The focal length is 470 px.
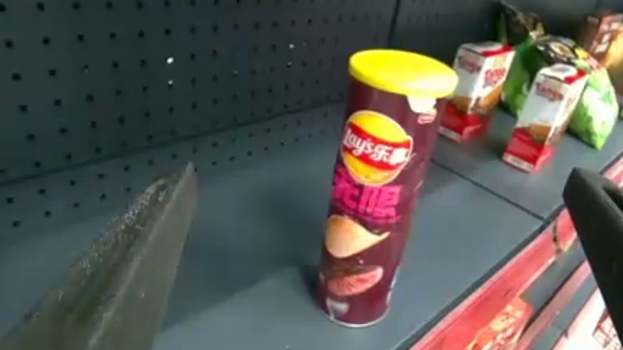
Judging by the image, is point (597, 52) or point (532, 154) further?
point (597, 52)

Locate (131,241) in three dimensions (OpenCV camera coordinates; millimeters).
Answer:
(-36, 13, 96)

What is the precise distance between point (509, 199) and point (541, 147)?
0.14 meters

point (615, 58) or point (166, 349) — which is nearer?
point (166, 349)

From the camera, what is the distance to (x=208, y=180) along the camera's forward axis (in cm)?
53.8

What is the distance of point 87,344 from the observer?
73 mm

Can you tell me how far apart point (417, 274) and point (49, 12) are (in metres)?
0.39

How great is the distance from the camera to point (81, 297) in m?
0.08

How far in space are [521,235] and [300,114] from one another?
0.32 metres

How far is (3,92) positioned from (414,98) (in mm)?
334

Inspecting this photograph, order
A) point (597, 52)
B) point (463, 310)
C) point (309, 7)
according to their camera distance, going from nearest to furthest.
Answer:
point (463, 310) < point (309, 7) < point (597, 52)

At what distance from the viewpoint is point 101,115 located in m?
0.46

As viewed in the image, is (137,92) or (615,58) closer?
(137,92)

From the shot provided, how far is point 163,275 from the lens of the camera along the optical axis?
0.339ft

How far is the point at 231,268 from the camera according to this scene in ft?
1.40

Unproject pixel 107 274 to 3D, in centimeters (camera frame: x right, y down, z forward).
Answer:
(-3.7, 1.8, 8.7)

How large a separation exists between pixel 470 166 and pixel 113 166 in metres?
0.48

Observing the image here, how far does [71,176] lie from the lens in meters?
0.45

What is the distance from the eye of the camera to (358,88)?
0.29m

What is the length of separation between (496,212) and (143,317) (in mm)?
550

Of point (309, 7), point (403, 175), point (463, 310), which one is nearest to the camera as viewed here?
point (403, 175)

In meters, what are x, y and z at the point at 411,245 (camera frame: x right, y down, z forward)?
(0.108, 0.076, 0.494)

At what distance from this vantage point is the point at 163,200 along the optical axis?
10.9 centimetres
